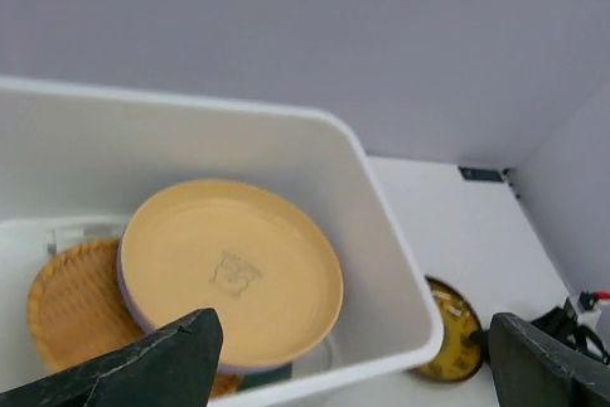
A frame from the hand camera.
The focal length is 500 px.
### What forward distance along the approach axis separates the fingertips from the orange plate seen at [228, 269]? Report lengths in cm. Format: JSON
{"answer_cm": 20.7}

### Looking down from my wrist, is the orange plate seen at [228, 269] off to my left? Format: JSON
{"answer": true}

